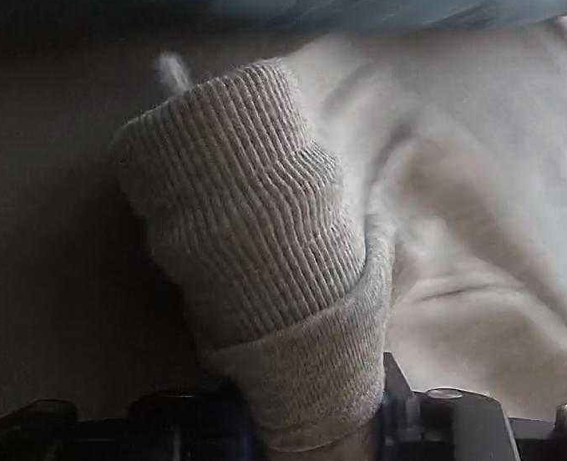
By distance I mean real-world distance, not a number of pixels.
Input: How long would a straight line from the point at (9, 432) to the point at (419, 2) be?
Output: Around 31.1 cm, point to point.
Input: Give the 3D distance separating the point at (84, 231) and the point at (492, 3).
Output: approx 33.7 cm
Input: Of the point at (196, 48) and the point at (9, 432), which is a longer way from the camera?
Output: The point at (196, 48) lies farther out.
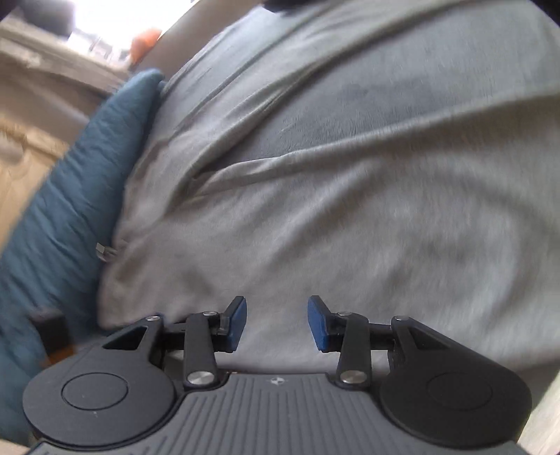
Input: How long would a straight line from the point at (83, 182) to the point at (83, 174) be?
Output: Around 3.1 cm, point to point.
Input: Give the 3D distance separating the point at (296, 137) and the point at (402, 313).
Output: approx 20.5 cm
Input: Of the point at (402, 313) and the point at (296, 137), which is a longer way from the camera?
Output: The point at (296, 137) lies farther out.
